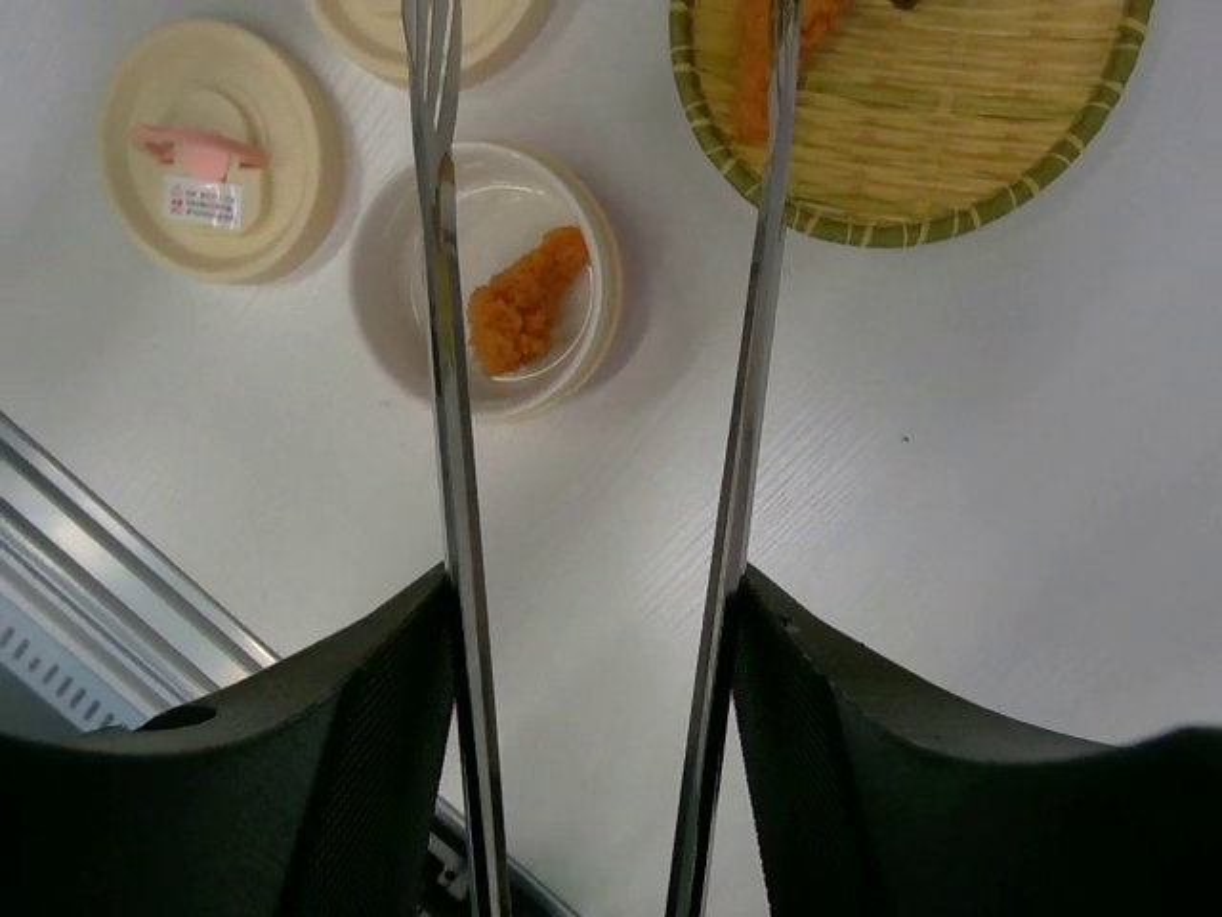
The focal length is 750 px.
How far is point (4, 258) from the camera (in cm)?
38.6
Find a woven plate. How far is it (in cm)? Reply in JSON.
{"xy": [944, 109], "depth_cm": 30.1}
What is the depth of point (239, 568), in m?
0.41
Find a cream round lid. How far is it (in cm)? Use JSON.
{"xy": [222, 142], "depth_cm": 32.8}
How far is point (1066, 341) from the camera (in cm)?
32.2
